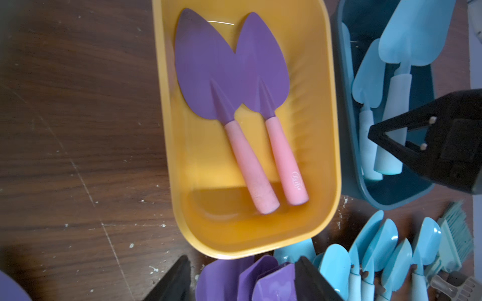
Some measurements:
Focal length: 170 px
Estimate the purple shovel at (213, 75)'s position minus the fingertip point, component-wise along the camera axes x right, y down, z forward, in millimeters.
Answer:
-31, -137, 96
